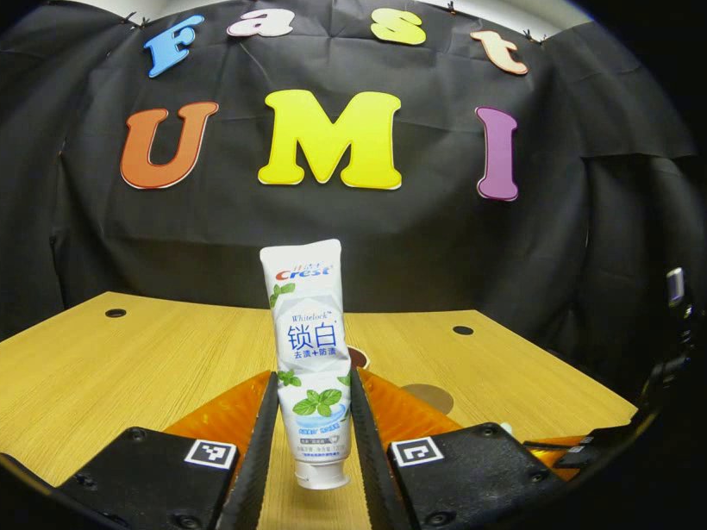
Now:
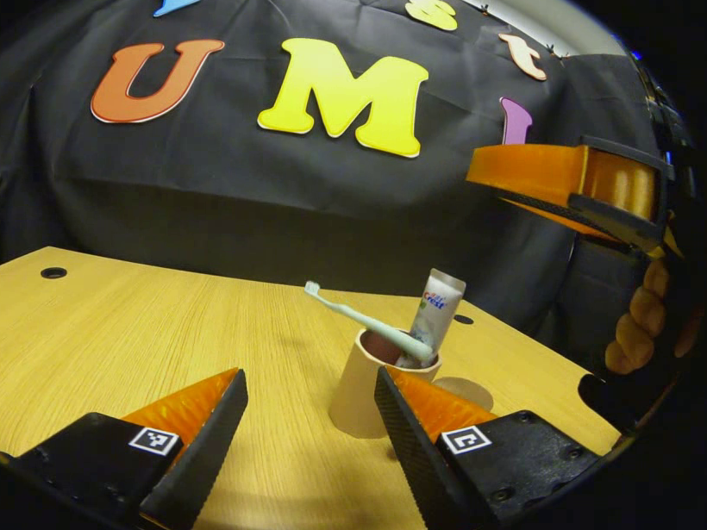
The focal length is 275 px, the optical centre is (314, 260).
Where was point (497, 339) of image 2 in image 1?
[490, 346]
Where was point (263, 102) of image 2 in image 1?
[260, 160]
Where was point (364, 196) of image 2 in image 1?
[357, 231]
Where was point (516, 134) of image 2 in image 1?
[500, 143]
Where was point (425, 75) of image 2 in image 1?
[397, 104]
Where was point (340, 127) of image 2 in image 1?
[327, 173]
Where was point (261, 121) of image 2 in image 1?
[261, 178]
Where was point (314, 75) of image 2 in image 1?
[297, 127]
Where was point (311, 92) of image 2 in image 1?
[297, 144]
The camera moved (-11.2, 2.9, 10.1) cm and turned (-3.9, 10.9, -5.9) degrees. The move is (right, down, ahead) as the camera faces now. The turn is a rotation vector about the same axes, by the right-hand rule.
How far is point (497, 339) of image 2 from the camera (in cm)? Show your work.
In image 1: (490, 346)
Lens distortion: too large to triangulate
Estimated depth ≈ 46.4 cm
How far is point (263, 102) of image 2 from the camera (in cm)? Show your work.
In image 1: (260, 160)
Lens distortion: too large to triangulate
Estimated depth ≈ 46.7 cm
